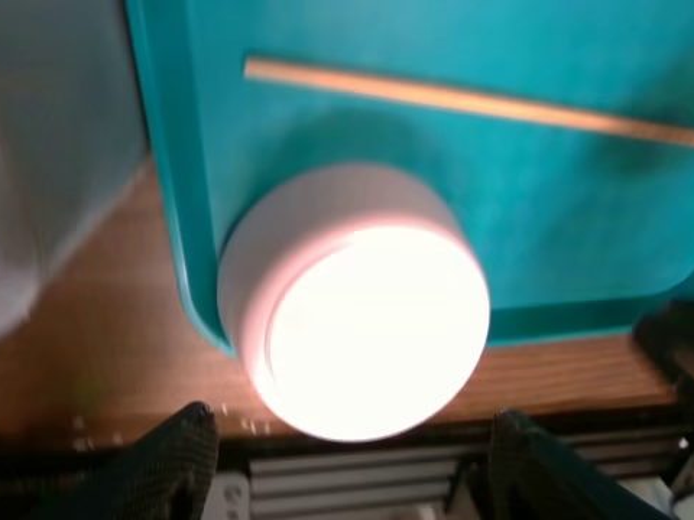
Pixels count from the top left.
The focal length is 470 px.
- pixel (660, 65) camera depth: 20.3 cm
- pixel (489, 435) depth: 30.2 cm
- depth of pixel (346, 240): 15.7 cm
- camera range to pixel (524, 259): 24.3 cm
